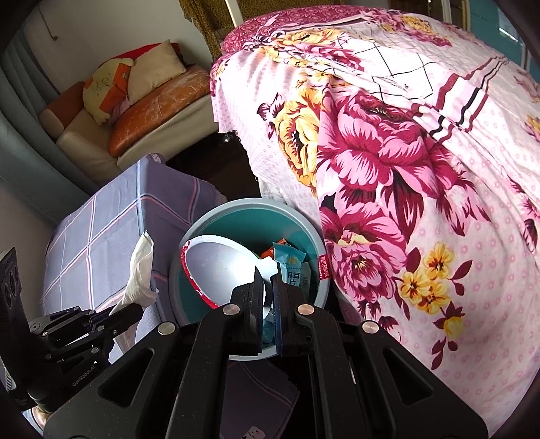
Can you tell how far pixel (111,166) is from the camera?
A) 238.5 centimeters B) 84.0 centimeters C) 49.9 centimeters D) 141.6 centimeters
B
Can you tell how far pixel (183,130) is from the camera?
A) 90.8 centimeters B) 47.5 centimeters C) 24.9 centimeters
A
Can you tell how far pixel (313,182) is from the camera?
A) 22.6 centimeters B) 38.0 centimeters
A
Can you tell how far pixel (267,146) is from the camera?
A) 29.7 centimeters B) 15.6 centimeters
A
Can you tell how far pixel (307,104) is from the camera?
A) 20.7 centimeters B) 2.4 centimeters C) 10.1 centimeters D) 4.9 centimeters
A
